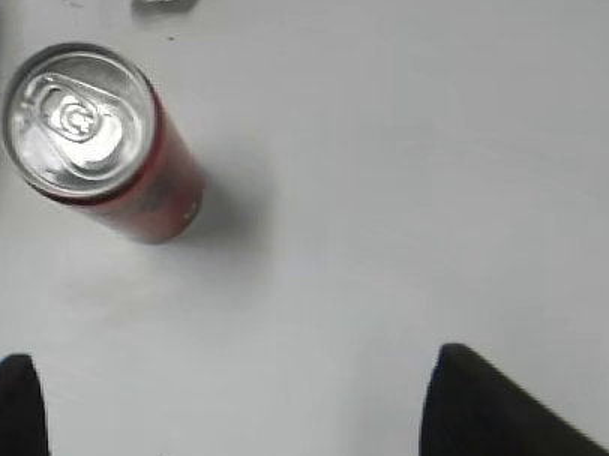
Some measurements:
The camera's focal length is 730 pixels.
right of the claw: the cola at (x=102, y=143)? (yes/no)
no
